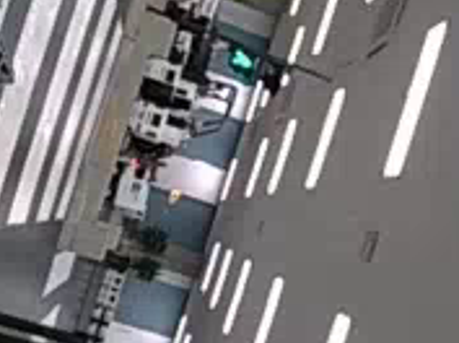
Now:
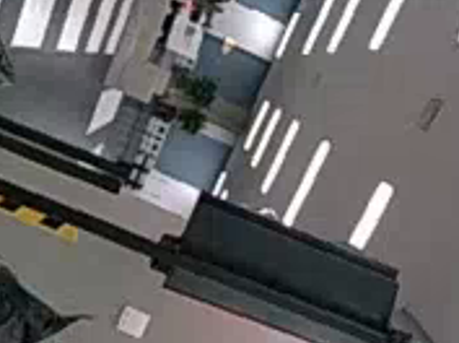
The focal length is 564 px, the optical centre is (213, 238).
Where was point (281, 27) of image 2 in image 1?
[222, 173]
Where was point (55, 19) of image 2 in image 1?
[4, 199]
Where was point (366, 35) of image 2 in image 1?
[301, 175]
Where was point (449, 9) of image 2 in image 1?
[372, 147]
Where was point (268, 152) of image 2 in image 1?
[225, 292]
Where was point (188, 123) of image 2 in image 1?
[142, 271]
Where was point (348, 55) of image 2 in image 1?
[286, 196]
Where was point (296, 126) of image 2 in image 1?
[248, 265]
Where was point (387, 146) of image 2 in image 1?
[337, 278]
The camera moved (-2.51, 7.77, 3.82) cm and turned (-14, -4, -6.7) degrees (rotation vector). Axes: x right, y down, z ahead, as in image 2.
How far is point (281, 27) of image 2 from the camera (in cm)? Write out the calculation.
Match in image 1: (222, 173)
Lens distortion: small
With the camera's turn undone = (222, 173) rotated by (14, 4, 6.7) degrees = (280, 30)
Parallax in y = 30 - 27 = 3 px, too small to triangulate
Depth ≈ 1021.8 cm
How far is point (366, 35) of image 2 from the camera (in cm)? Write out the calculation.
Match in image 1: (301, 175)
Lens distortion: small
With the camera's turn undone = (301, 175) rotated by (14, 4, 6.7) degrees = (364, 41)
Parallax in y = 41 - 35 = 6 px, too small to triangulate
Depth ≈ 655.5 cm
